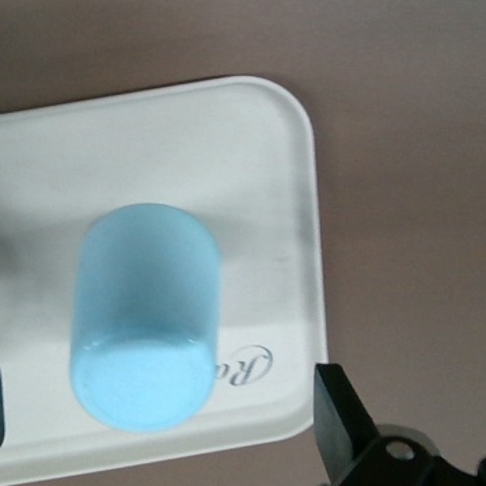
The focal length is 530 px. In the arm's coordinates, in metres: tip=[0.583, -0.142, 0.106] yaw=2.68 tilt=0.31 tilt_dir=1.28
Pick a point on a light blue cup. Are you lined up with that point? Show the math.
Light blue cup: at (145, 312)
Going straight down, the gripper lands at: (161, 309)
Gap right in the image ≈ -0.006 m
Gap up in the image ≈ 0.000 m
Image right, in the arm's axes = (cos(yaw), sin(yaw)) = (cos(2.68), sin(2.68)) = (-0.895, 0.445)
Image up, in the arm's axes = (-sin(yaw), cos(yaw)) = (-0.445, -0.895)
Move = gap right × image right + gap up × image up = -0.006 × (-0.895, 0.445) + 0.000 × (-0.445, -0.895) = (0.005, -0.003) m
Target = tip + move = (0.583, -0.142) + (0.005, -0.003) = (0.588, -0.145) m
Distance to move = √(0.005² + (-0.003)²) = 0.006 m
Lined up (within 0.02 m)? 0.006 < 0.02, so yes
